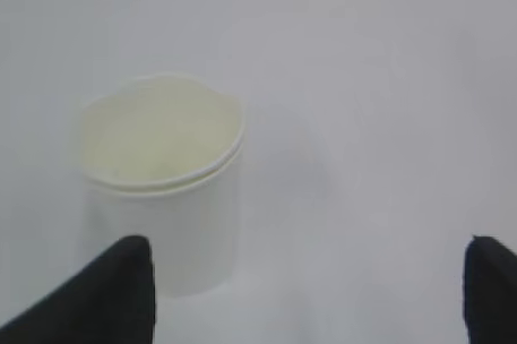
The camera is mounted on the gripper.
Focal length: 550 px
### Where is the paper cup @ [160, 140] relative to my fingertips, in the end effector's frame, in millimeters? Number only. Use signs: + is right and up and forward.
(-68, -24, 137)

